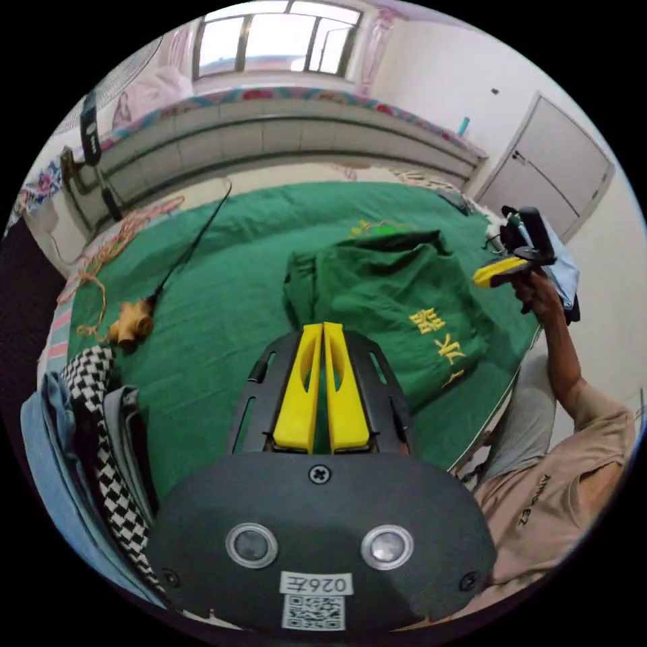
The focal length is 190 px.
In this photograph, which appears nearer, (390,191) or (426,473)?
(426,473)

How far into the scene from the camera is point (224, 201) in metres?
0.424

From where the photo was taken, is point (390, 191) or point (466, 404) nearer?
point (466, 404)

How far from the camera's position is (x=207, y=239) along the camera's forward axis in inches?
14.68

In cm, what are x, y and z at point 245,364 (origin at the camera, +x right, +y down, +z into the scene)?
(-13.0, 5.7, 28.7)

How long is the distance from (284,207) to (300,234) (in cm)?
10.8

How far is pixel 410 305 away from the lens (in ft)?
1.130

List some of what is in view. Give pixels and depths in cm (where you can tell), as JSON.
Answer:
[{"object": "green short sleeve shirt", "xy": [391, 303], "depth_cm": 33.0}, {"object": "small tan toy", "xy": [131, 322]}, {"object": "green cloth-covered table", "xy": [222, 297], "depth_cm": 33.0}]

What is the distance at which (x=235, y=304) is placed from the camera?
12.90 inches

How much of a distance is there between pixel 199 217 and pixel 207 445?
534 mm

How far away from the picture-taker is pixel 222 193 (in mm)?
467

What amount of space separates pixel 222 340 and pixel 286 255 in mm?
225

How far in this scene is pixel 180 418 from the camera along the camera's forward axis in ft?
0.767

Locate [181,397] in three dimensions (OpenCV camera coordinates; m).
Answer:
(-0.239, 0.114, 0.247)

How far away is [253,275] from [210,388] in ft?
0.748

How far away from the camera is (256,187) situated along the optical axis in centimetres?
50.1

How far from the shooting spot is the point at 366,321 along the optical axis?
12.18 inches

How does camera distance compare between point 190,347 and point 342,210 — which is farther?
point 342,210
